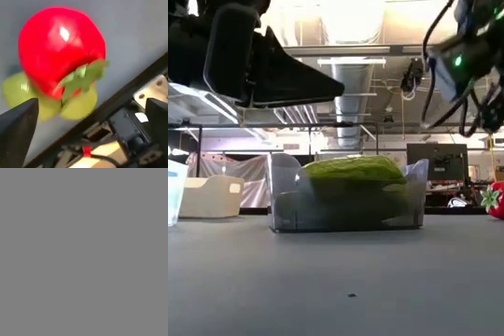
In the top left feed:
How does the arm need to move the fingertips, in the gripper frame, to reach the red fruit at (61, 51), in centimetres? Tell me briefly. 2.4cm left, 3.4cm up and 1.6cm forward from the fingertips.
